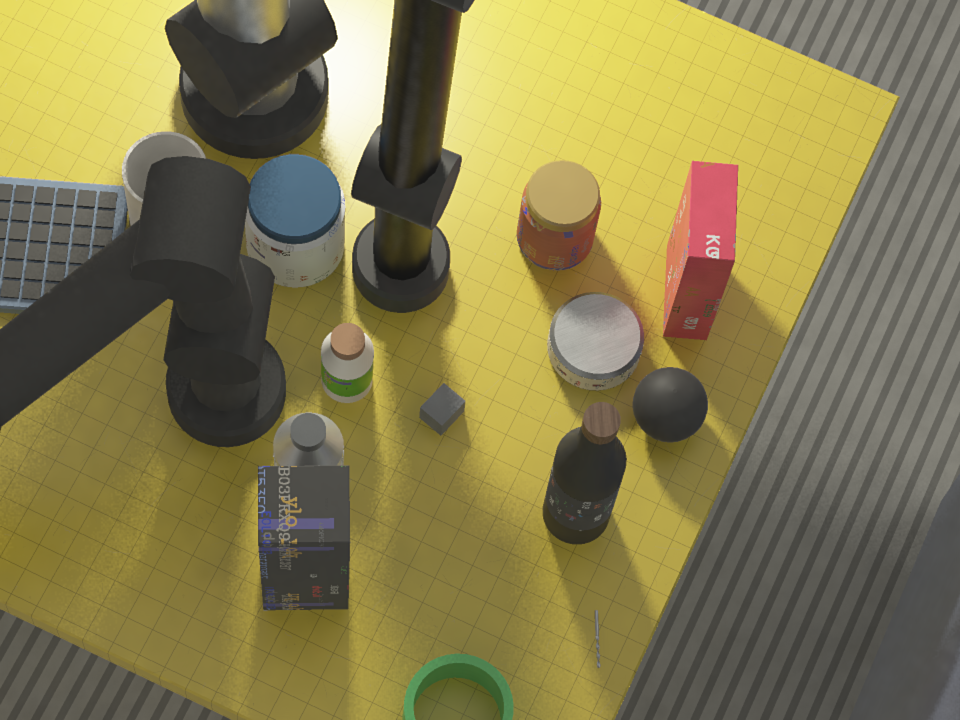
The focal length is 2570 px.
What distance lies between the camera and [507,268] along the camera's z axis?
7.728ft

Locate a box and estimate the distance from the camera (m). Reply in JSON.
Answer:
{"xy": [304, 537], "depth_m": 2.052}

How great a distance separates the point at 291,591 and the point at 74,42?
595mm

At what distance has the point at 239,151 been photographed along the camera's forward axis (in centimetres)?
236.7

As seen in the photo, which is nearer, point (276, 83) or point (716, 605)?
point (276, 83)

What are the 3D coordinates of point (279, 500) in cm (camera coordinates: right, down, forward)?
(-16.1, 11.3, 206.3)

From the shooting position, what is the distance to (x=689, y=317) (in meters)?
2.294

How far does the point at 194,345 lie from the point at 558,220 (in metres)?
0.370

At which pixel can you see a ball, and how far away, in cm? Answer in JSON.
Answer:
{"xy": [670, 404], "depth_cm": 224.5}

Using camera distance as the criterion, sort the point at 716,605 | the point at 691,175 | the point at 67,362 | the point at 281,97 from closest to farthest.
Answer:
1. the point at 67,362
2. the point at 691,175
3. the point at 281,97
4. the point at 716,605

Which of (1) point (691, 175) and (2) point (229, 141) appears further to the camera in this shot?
(2) point (229, 141)

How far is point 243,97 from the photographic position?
2.264 m

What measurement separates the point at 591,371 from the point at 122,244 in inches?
19.45

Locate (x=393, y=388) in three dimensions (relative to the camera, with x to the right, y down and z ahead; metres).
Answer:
(-0.077, 0.026, 2.305)

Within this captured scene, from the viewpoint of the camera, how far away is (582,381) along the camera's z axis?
2295 millimetres

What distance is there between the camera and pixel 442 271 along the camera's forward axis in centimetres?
231.3

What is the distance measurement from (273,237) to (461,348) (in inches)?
8.04

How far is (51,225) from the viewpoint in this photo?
233.1 centimetres

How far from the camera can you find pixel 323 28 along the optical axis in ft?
7.481
